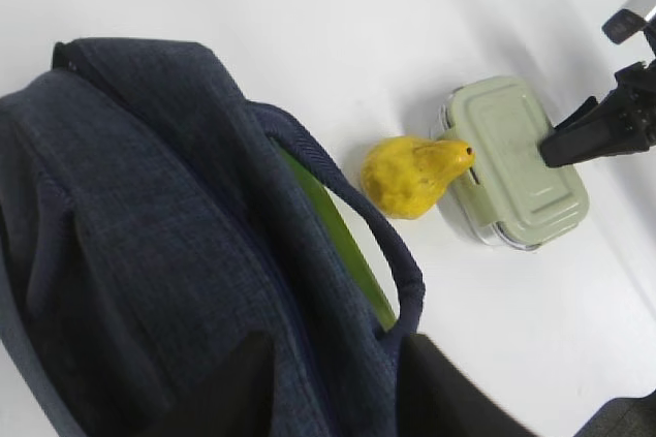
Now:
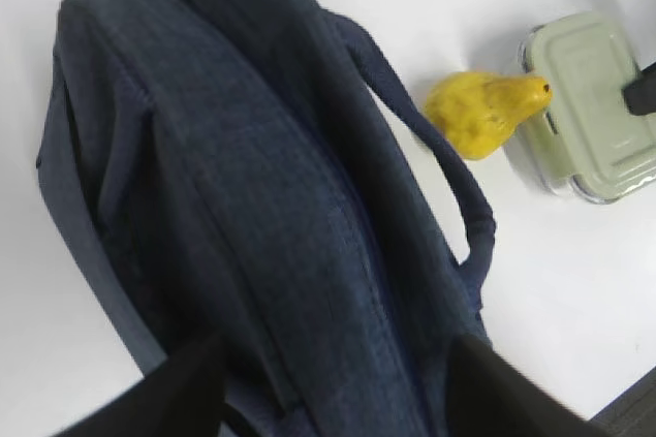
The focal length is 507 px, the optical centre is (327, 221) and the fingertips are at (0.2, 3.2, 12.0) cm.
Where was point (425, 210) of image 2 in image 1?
[346, 285]
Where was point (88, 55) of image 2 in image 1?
[13, 155]
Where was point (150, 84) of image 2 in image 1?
[71, 186]
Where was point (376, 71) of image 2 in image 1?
[304, 149]
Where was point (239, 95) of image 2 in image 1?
[162, 187]
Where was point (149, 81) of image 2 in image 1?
[70, 183]
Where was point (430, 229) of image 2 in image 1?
[352, 304]
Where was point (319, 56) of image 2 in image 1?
[241, 144]
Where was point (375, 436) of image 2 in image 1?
out of view
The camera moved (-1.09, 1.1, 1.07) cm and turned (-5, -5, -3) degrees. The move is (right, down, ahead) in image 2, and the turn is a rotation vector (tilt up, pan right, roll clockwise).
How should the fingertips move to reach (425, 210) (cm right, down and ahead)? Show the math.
Match in image 1: (346, 285)
Lens distortion: small
Corrected for the turn = (346, 285) rotated by (5, 5, 3) degrees = (388, 243)
Disparity in x = 388 − 425 = -37 px
Pixels from centre = 388 − 327 = 61 px
Depth = (focal length × move right − pixels from centre × move ahead) / disparity = (507 × (-1.09) − 61 × 1.07) / (-37) = (-552.63 − 65.27) / (-37) = -617.9 / (-37) = 16.7 cm
Right of the camera = (x − centre x) × depth / focal length = (425 − 327) × 16.7 / 507 = 3.2 cm
Down from the camera = (y − centre y) × depth / focal length = (210 − 221) × 16.7 / 507 = -0.4 cm
From the fingertips = (right, down, depth) − fingertips = (3.2, -0.4, 16.7) − (0.2, 3.2, 12.0) = (3.0, -3.6, 4.7) cm
If I closed now, would that point be between the fingertips? no
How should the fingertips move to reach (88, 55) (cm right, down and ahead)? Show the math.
Match in image 1: (13, 155)
Lens distortion: small
Corrected for the turn = (13, 155) rotated by (5, 5, 3) degrees = (72, 99)
Disparity in y = 99 − 55 = 44 px
Pixels from centre = 99 − 221 = -122 px
Depth = (focal length × move down − pixels from centre × move ahead) / disparity = (507 × 1.1 − (-122) × 1.07) / 44 = (557.7 − (-130.54)) / 44 = 688.24 / 44 = 15.6 cm
Right of the camera = (x − centre x) × depth / focal length = (88 − 327) × 15.6 / 507 = -7.4 cm
Down from the camera = (y − centre y) × depth / focal length = (55 − 221) × 15.6 / 507 = -5.1 cm
From the fingertips = (right, down, depth) − fingertips = (-7.4, -5.1, 15.6) − (0.2, 3.2, 12.0) = (-7.6, -8.3, 3.6) cm
If I closed now, would that point be between the fingertips? no
